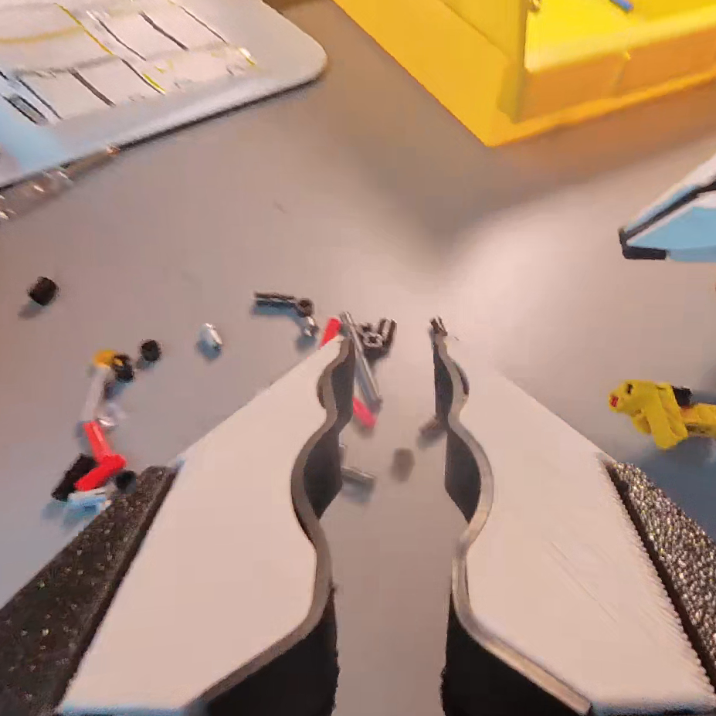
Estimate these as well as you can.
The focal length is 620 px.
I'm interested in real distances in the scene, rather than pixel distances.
straight-line distance the spot at (x=232, y=214) to the spot at (x=512, y=352): 0.138 metres
depth of the spot at (x=365, y=121): 0.338 metres
depth at the spot at (x=512, y=352): 0.246 metres
the spot at (x=473, y=277) depth from viewpoint: 0.272 metres
